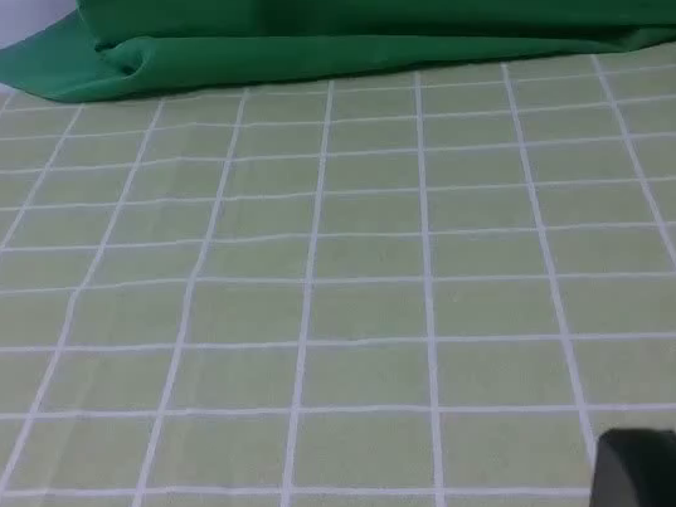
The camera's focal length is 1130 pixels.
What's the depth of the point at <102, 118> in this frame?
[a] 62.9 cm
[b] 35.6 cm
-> [a] 62.9 cm
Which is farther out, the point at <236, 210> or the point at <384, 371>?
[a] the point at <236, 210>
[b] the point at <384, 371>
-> [a] the point at <236, 210>
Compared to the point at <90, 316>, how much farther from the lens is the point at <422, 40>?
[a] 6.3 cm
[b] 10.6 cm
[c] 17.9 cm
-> [c] 17.9 cm
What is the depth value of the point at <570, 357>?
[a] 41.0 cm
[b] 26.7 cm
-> [a] 41.0 cm
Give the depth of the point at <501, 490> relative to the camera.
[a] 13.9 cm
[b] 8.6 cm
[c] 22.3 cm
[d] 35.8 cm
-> [d] 35.8 cm
